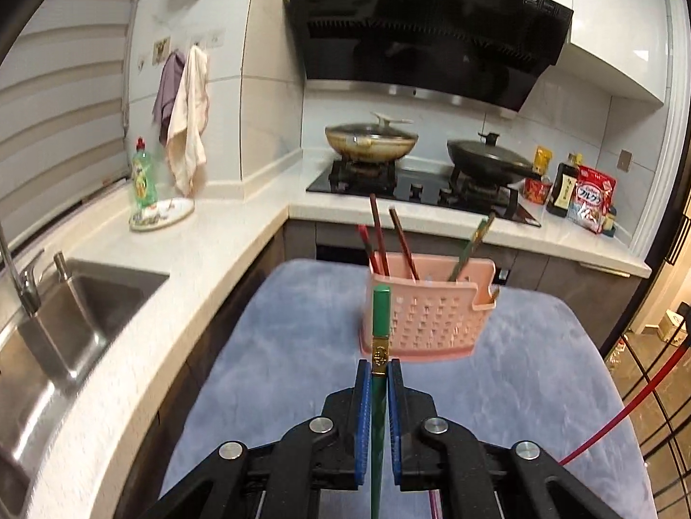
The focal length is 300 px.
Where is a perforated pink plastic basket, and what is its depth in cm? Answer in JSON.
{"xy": [438, 317], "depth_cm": 39.9}
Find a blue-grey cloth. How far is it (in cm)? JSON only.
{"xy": [536, 381], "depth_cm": 42.9}
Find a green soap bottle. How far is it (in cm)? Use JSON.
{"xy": [144, 183], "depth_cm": 65.6}
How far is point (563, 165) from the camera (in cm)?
91.5
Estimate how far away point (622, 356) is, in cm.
110.3
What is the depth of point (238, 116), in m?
0.616
